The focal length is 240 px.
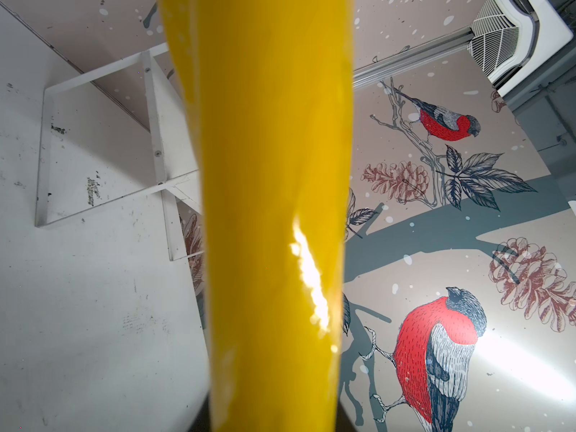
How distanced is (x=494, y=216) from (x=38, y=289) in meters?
0.885

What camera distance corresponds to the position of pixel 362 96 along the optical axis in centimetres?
74.1

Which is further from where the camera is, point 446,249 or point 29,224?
point 446,249

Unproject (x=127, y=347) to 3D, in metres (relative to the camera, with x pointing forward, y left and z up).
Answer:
(0.343, 0.237, -0.181)

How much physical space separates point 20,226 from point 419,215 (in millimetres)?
759

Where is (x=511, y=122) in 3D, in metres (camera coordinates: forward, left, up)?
(0.685, -0.586, 0.232)

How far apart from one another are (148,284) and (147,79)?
32.2 centimetres

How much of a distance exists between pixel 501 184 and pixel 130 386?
88.1 centimetres

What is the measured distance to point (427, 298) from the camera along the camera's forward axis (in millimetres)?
632

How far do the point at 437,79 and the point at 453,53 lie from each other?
9.5 cm

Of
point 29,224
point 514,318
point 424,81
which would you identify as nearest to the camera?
point 29,224

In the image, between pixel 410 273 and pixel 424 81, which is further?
pixel 424 81

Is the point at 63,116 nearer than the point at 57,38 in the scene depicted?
Yes

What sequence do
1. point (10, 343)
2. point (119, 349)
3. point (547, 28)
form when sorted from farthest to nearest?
1. point (547, 28)
2. point (119, 349)
3. point (10, 343)

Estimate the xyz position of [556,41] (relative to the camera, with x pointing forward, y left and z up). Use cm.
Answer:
(155.6, -159.2, 97.6)

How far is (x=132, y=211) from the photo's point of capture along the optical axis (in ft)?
1.458

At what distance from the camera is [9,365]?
204 mm

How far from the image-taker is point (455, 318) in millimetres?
622

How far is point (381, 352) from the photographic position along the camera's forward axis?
2.045ft

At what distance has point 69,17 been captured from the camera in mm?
360

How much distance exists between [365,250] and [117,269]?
557mm

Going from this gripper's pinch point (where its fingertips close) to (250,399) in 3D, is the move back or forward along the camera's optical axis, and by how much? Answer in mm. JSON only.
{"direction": "back", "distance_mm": 36}

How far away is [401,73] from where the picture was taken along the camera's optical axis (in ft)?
2.449

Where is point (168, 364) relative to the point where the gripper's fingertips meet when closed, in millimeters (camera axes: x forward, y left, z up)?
(329, 206, -199)

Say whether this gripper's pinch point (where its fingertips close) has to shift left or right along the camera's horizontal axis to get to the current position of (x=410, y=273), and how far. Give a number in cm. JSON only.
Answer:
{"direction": "right", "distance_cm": 31.4}

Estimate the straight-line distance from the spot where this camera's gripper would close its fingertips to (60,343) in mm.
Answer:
302

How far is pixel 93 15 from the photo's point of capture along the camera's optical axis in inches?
14.70
